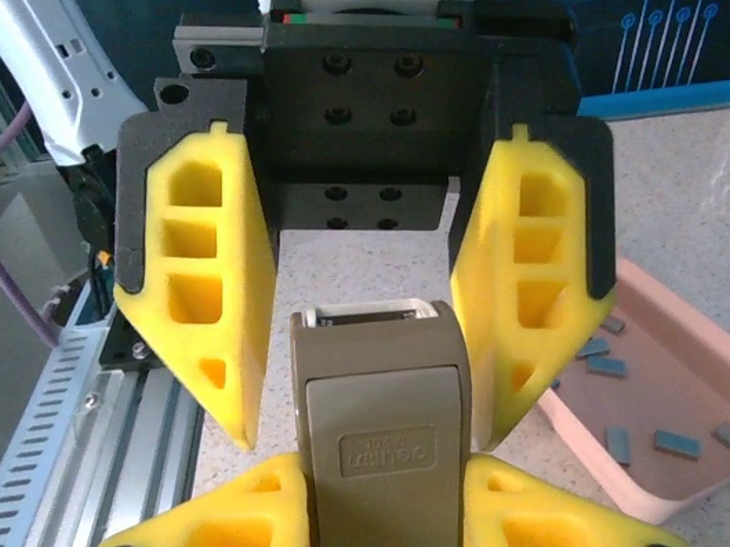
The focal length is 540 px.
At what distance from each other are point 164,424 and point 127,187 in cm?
32.0

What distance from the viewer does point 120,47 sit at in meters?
0.662

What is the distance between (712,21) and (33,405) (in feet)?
2.910

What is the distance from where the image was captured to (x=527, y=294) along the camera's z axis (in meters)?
0.111

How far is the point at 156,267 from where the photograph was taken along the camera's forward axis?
108 millimetres

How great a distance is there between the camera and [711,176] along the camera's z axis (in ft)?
1.858

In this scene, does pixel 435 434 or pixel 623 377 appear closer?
pixel 435 434

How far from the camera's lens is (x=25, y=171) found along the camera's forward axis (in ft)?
2.350

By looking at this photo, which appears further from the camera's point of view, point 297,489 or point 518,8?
point 518,8

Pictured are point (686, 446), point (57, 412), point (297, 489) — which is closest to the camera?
point (297, 489)

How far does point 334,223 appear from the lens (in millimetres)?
172

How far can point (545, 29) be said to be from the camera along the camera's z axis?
5.25 inches

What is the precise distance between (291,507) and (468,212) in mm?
91

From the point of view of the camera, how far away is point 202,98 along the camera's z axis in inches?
4.64

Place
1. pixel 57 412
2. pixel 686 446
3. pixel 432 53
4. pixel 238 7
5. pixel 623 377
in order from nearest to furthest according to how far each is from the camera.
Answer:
pixel 432 53 → pixel 686 446 → pixel 623 377 → pixel 57 412 → pixel 238 7

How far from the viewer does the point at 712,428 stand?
1.118 ft

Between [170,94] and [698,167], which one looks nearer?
[170,94]

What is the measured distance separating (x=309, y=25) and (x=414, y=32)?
2.4 centimetres

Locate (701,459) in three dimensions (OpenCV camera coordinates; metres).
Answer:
(0.211, 0.116, 0.326)

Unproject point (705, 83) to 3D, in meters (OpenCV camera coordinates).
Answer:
(0.489, -0.272, 0.760)

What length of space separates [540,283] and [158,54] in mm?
688

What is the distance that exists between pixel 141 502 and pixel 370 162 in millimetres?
298

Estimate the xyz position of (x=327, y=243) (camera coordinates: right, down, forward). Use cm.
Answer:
(-3.6, -2.9, 53.7)
